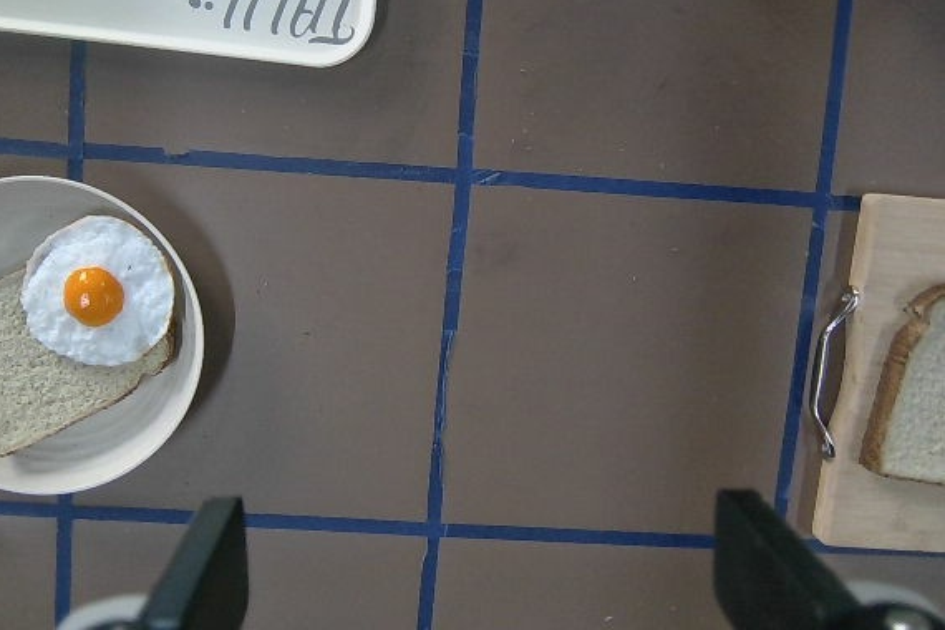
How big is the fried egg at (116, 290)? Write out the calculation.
Actual size ≈ 8.6 cm
Endpoints: (22, 290), (173, 290)
Size in the image = 173 - 22 = 151 px
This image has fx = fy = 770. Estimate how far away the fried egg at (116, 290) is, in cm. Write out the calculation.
Depth = focal length · actual size / size in the image = 770 · 8.6 / 151 = 43.9 cm
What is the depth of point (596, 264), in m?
0.496
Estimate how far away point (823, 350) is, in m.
0.504
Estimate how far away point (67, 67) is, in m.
0.471
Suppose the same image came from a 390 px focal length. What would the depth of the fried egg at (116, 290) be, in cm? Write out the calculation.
Depth = focal length · actual size / size in the image = 390 · 8.6 / 151 = 22.2 cm
